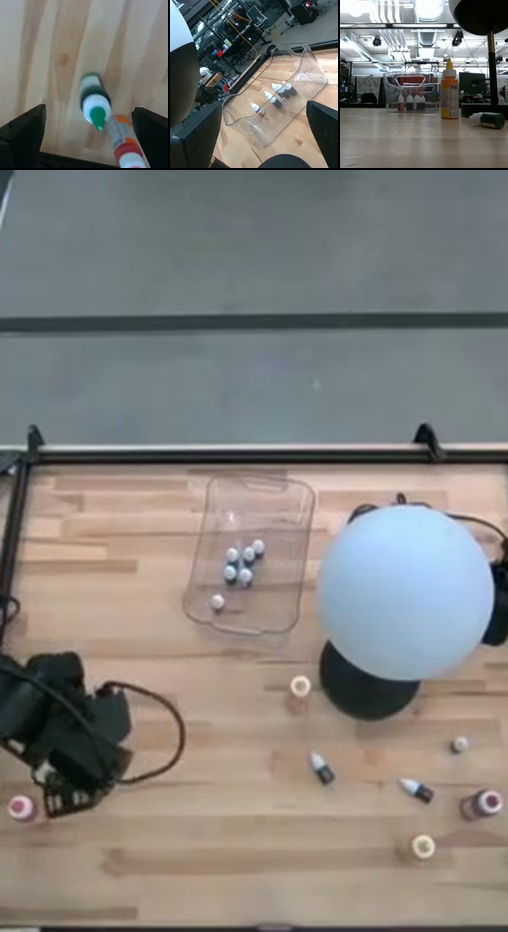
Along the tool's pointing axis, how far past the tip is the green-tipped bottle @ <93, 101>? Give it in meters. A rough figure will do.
About 0.04 meters.

